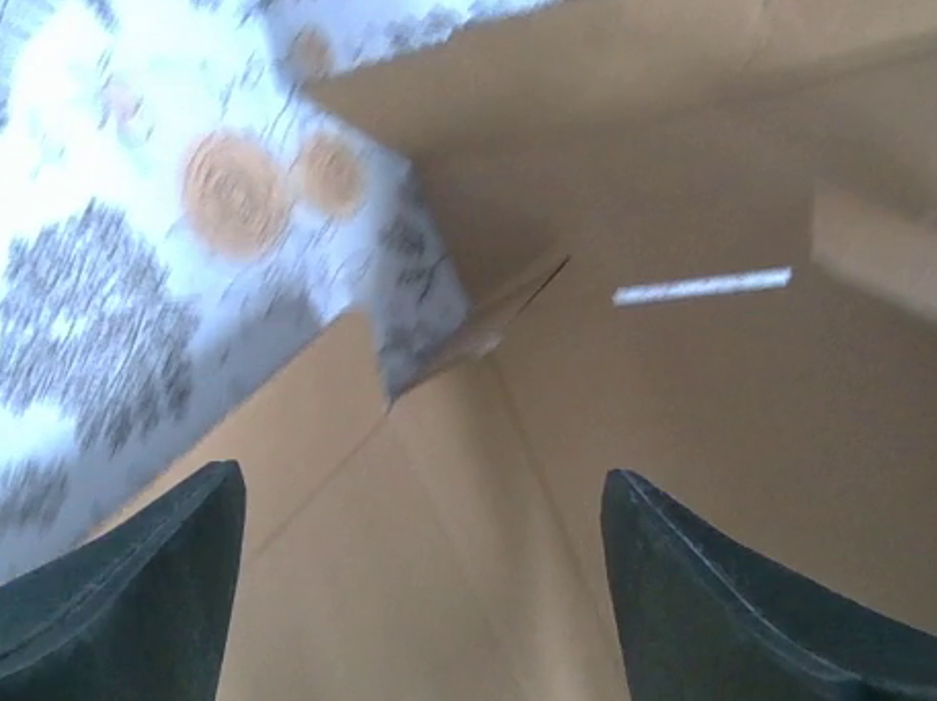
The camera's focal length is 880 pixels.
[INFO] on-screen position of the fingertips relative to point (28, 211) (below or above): below
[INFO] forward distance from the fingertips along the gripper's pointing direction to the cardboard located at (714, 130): 12 centimetres
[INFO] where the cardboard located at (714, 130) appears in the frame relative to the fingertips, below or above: above
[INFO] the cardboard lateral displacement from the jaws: right by 8 centimetres
